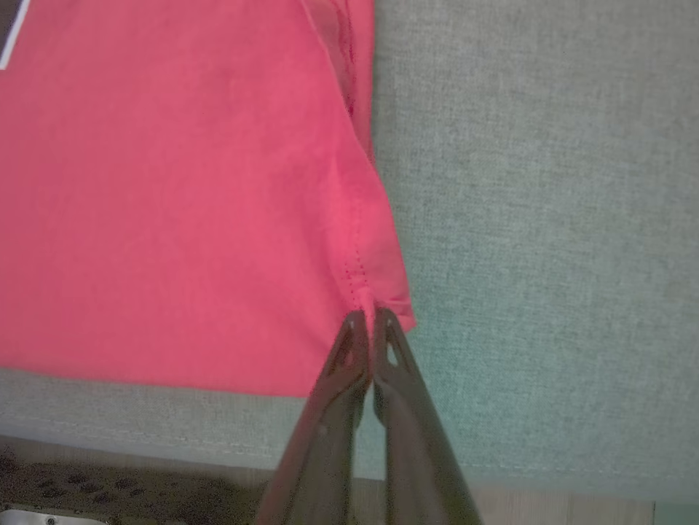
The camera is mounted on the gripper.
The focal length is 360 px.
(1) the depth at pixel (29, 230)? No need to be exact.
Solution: 15 centimeters
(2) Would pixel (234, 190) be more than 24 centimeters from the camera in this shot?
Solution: No
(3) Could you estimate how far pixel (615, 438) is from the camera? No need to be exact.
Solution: 14 centimeters
